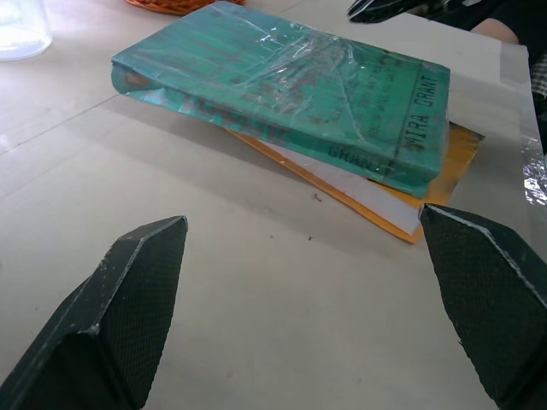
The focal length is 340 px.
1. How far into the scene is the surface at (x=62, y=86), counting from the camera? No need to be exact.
The surface at (x=62, y=86) sits about 27 cm away.
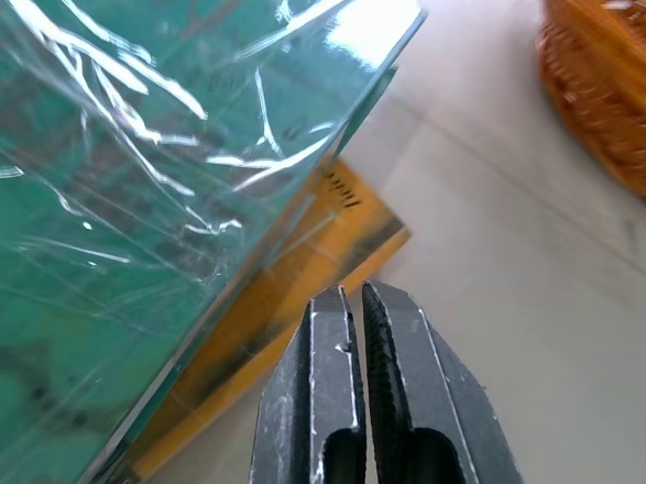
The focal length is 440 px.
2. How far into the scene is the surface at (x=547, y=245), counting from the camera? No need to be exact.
The surface at (x=547, y=245) sits about 21 cm away.
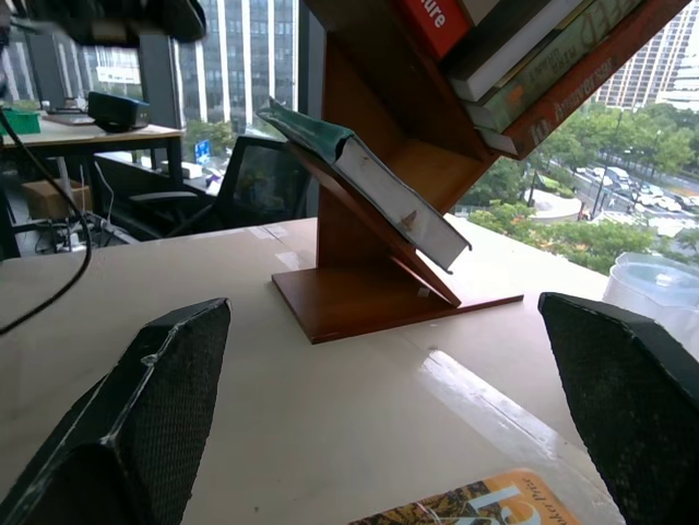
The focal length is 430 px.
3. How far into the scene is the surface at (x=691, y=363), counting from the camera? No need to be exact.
The surface at (x=691, y=363) sits about 6 cm away.
